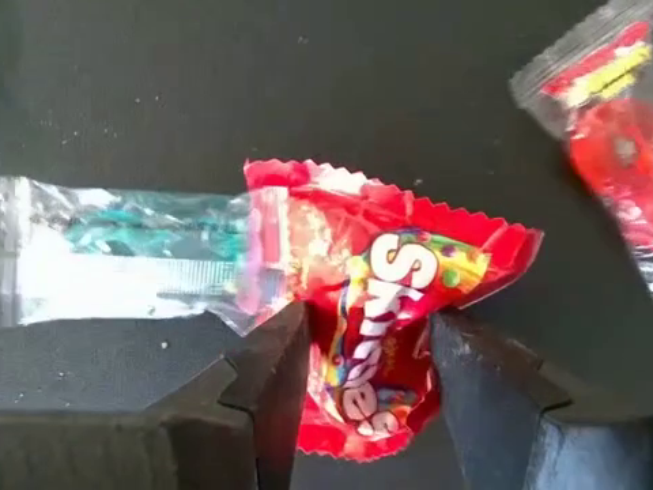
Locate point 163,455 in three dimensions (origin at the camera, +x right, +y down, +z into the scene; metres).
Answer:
(-0.013, 0.017, 0.035)

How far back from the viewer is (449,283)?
0.095 meters

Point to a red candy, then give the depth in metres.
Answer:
[378,327], 0.096 metres

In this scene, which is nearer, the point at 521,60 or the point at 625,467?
the point at 625,467

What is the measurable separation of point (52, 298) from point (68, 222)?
20 millimetres

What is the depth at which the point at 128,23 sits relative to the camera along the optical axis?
0.114 m

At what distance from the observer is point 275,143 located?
11.5cm

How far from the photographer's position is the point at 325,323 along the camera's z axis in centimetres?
10.0

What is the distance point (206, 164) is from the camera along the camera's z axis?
116 millimetres

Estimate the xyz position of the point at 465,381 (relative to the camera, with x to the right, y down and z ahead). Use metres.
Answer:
(0.026, 0.025, 0.081)

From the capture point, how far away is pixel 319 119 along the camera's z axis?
4.54 inches

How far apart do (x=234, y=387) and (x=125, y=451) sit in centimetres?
3.0

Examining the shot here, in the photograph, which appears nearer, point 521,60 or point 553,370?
point 553,370

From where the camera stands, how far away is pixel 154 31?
114mm

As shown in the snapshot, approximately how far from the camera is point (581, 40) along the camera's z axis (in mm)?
109

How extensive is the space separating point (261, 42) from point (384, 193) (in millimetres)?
53

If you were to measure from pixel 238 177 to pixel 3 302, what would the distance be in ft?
0.234

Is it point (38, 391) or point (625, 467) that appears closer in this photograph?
point (625, 467)
